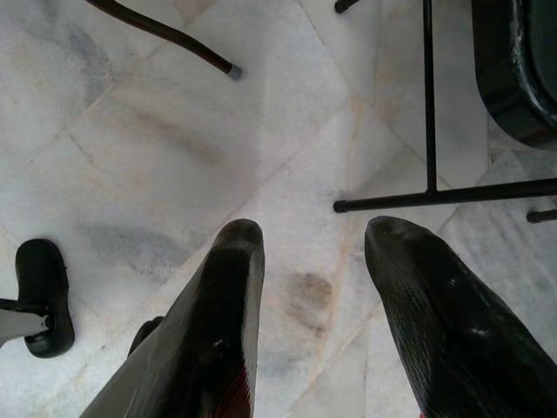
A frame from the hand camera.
Are the camera and the surface at (x=74, y=351) separated by more than 1000mm? No.
Does the surface at (x=510, y=165) lie farther from the camera than the surface at (x=150, y=56)? Yes.
Estimate the depth separation of the surface at (x=531, y=234) relative to the surface at (x=147, y=233). Roughly is fine. Tell me briefly. About 130mm further away.
Is the surface at (x=182, y=51) more distant from the camera than 380mm? Yes.
Say whether the surface at (x=374, y=117) is located less than 340mm from the camera that shot this. No.
